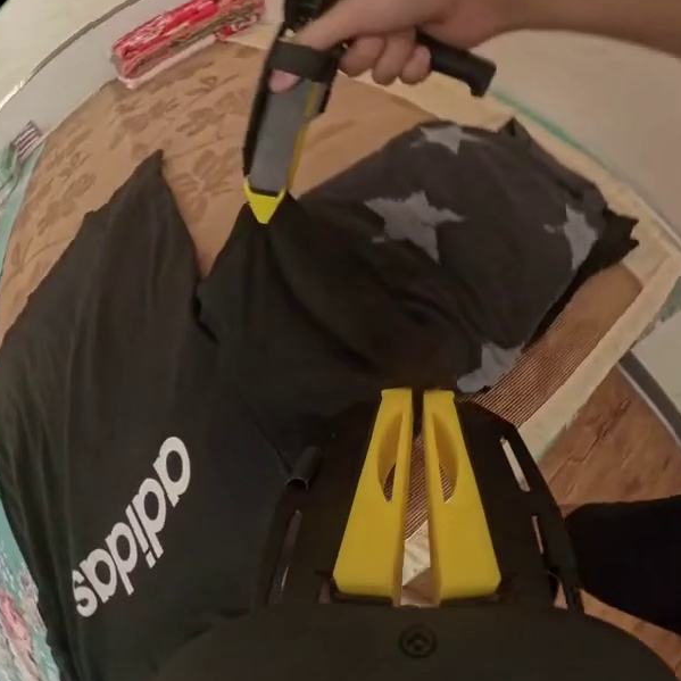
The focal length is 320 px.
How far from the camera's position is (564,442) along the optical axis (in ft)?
2.46

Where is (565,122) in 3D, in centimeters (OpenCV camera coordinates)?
(35.7, -41.4, 40.7)

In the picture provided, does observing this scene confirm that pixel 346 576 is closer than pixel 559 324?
Yes

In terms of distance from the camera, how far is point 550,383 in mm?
287

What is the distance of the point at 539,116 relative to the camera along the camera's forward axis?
0.44 m

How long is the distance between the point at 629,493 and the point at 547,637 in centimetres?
113.4

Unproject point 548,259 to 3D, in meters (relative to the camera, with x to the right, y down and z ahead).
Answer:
(0.195, -0.087, 0.264)

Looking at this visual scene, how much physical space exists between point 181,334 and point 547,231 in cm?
39.8

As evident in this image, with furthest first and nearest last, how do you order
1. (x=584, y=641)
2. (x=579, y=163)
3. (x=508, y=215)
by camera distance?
(x=579, y=163)
(x=508, y=215)
(x=584, y=641)

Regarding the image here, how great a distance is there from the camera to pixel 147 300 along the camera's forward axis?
368mm

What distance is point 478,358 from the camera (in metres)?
0.24

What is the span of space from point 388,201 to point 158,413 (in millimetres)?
310

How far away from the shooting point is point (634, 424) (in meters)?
0.72

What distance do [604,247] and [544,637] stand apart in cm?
43.8

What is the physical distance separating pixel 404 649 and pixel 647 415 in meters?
1.24

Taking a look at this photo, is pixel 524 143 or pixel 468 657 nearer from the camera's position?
pixel 468 657

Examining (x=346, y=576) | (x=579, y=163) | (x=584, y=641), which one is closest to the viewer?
(x=584, y=641)

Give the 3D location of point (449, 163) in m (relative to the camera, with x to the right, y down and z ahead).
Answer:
(0.108, -0.203, 0.320)

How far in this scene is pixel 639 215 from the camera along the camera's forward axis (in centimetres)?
35.2

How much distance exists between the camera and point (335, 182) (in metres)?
0.33

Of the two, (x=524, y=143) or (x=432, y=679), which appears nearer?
(x=432, y=679)

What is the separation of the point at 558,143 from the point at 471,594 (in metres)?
0.63

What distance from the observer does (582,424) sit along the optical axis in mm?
756
